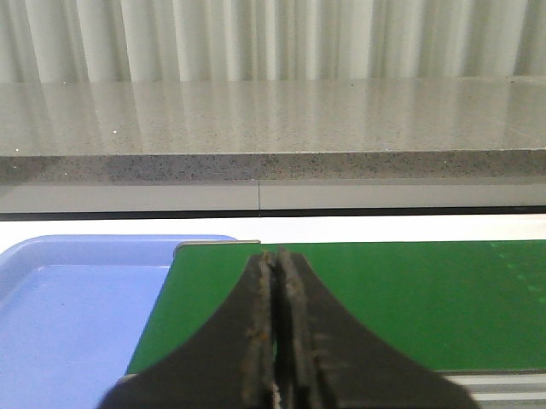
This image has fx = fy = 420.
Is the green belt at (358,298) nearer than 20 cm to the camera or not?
no

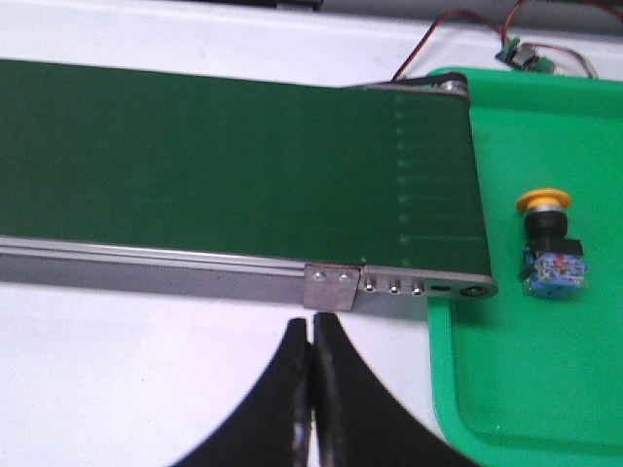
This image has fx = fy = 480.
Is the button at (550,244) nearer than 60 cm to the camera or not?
yes

